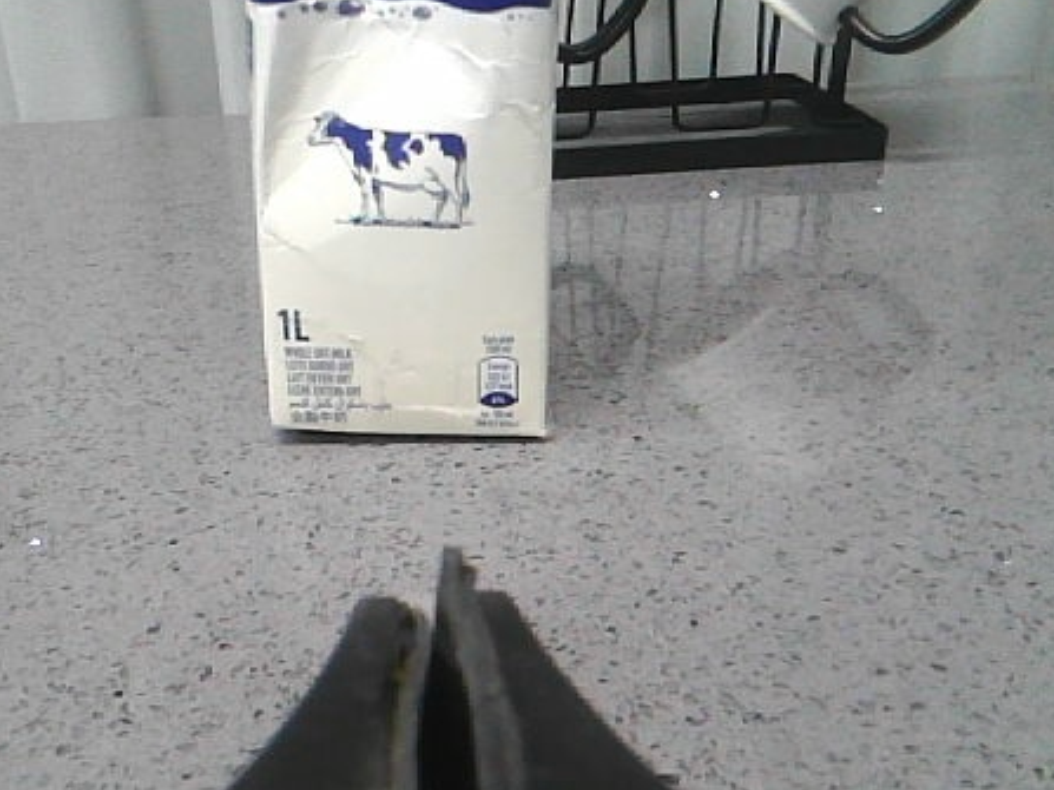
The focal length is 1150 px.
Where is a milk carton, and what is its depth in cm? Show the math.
Location: (402, 5)
Endpoints: (255, 165), (550, 165)
Apparent size = 550 - 255 = 295 px
Real size ≈ 7.1 cm
Distance = focal length * real size / apparent size = 1150 * 7.1 / 295 = 27.7 cm
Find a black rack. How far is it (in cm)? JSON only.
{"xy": [694, 140], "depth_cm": 53.3}
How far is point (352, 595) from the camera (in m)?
0.252
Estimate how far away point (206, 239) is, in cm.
48.0
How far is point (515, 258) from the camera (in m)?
0.284
